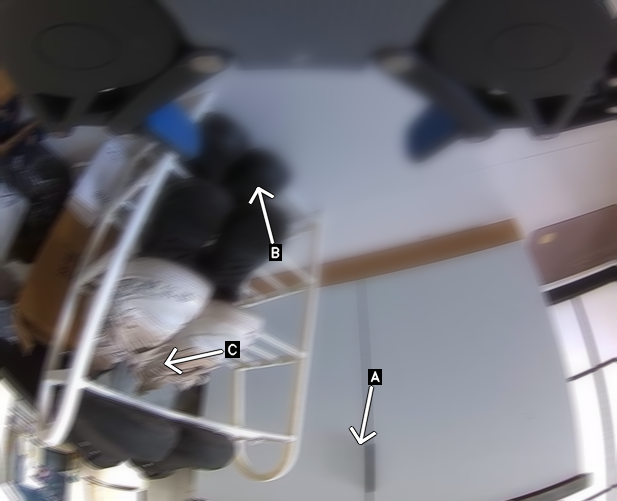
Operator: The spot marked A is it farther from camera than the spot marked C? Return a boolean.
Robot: True
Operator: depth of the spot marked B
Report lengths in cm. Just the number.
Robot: 62.1
